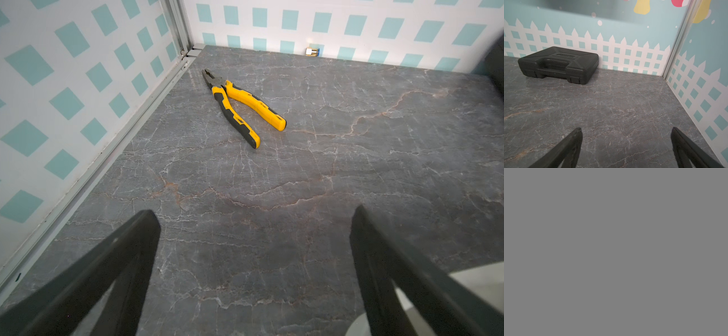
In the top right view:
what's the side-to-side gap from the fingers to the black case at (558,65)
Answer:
Left: 26.7 centimeters
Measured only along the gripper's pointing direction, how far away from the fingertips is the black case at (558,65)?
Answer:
28.7 centimeters
